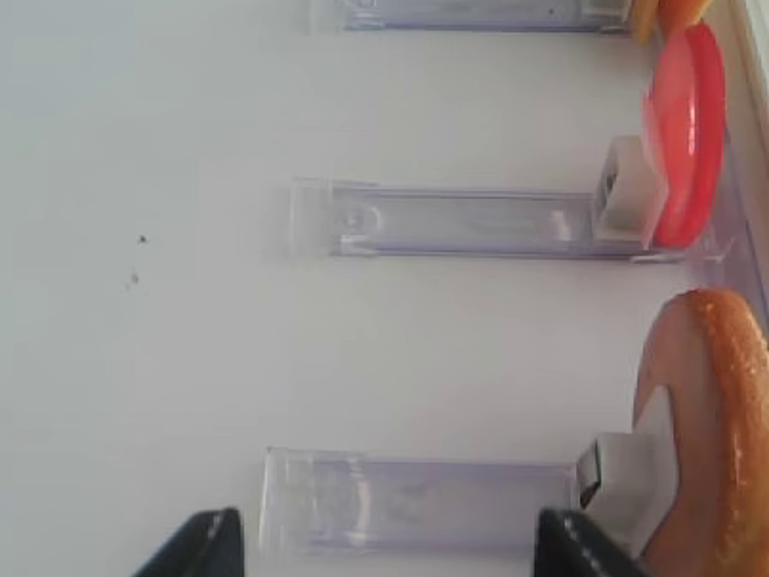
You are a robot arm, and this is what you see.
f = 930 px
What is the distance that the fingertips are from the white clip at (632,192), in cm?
27 cm

